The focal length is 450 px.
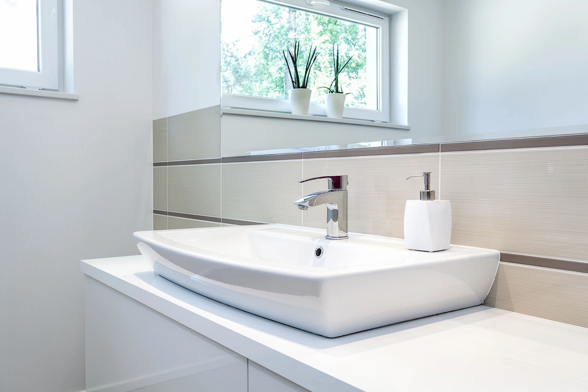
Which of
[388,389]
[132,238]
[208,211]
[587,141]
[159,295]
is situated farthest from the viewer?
[132,238]

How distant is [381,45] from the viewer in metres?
1.06

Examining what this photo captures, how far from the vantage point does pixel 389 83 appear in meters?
1.04

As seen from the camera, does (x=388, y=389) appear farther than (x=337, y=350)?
No

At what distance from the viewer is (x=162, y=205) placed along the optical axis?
1.98m

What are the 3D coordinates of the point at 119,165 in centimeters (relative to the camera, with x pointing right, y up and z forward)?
(-75, 13, 195)

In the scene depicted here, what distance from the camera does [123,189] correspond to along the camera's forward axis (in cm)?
196

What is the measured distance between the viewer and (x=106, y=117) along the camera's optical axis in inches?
75.4

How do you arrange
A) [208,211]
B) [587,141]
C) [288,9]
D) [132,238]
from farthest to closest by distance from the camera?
[132,238] → [208,211] → [288,9] → [587,141]

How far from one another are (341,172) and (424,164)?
10.1 inches

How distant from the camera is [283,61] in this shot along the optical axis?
54.0 inches

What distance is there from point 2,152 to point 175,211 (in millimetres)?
657

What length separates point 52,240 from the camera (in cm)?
178

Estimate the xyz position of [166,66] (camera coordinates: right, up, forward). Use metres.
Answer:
(-0.53, 0.54, 1.91)

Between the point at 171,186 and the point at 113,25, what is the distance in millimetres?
726

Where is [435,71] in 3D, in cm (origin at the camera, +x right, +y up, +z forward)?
(29, 25, 93)

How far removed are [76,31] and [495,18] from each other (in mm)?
1639

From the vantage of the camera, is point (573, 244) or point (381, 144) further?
point (381, 144)

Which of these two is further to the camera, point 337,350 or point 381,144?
point 381,144

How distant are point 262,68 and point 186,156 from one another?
1.78 ft

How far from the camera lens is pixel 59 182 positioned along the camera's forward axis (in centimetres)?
179

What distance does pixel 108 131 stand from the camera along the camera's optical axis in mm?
1923

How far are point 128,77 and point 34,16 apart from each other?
427 mm
